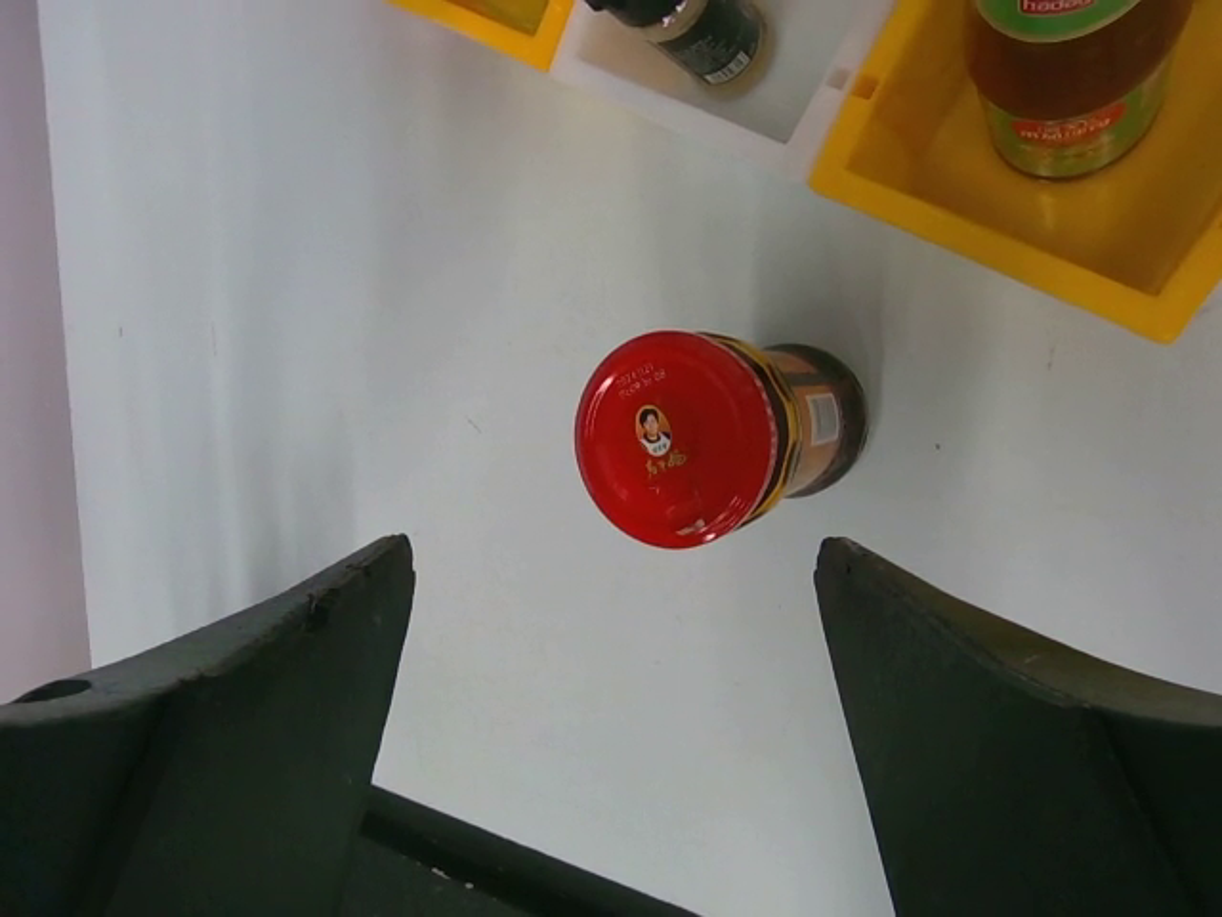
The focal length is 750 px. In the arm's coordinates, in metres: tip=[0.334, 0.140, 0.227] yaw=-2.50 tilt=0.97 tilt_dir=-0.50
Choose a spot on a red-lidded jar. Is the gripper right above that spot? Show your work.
Red-lidded jar: pixel (701, 428)
Spot straight below the gripper: (761, 511)
Gap right in the picture ≈ -0.014 m
Gap up in the picture ≈ 0.024 m
Picture right, in the arm's axes = (cos(yaw), sin(yaw)) = (cos(-2.50), sin(-2.50)) = (-0.801, -0.598)
Picture up, in the arm's axes = (-sin(yaw), cos(yaw)) = (0.598, -0.801)
Move = gap right * picture right + gap up * picture up = -0.014 * (-0.801, -0.598) + 0.024 * (0.598, -0.801) = (0.026, -0.011) m
Target = tip + move = (0.334, 0.140) + (0.026, -0.011) = (0.360, 0.129) m
Length of the move = sqrt(0.026^2 + (-0.011)^2) = 0.028 m
Lined up (within 0.02 m)? 0.028 >= 0.02, so no
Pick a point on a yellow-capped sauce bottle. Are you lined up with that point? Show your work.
Yellow-capped sauce bottle: pixel (1066, 71)
Spot straight below the gripper: (761, 511)
Gap right in the picture ≈ 0.076 m
Gap up in the picture ≈ 0.112 m
Picture right, in the arm's axes = (cos(yaw), sin(yaw)) = (cos(-2.50), sin(-2.50)) = (-0.801, -0.598)
Picture up, in the arm's axes = (-sin(yaw), cos(yaw)) = (0.598, -0.801)
Move = gap right * picture right + gap up * picture up = 0.076 * (-0.801, -0.598) + 0.112 * (0.598, -0.801) = (0.006, -0.135) m
Target = tip + move = (0.334, 0.140) + (0.006, -0.135) = (0.340, 0.005) m
Length of the move = sqrt(0.006^2 + (-0.135)^2) = 0.135 m
Lined up (within 0.02 m)? 0.135 >= 0.02, so no
